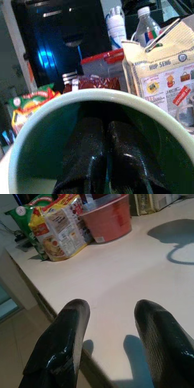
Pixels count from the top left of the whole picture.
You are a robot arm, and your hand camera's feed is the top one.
point column 136, row 74 depth from viewpoint: 353 mm
point column 53, row 105 distance to camera: 68 mm
point column 44, row 95 depth from viewpoint: 495 mm
less depth (point column 17, row 131 vs point column 13, row 170): point column 13, row 170
distance from camera to point column 170, row 121: 63 mm
point column 82, row 95 depth: 65 mm
line length point column 136, row 74 to point column 170, row 121: 302 mm
